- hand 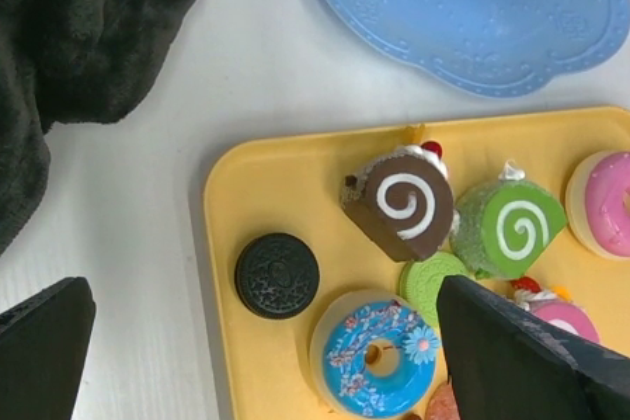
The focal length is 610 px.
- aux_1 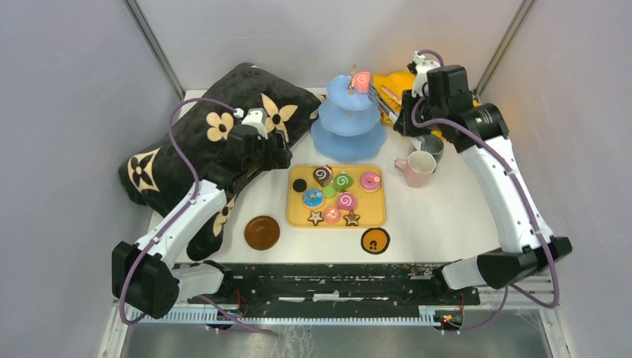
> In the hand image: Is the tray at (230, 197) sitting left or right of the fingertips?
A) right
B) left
B) left
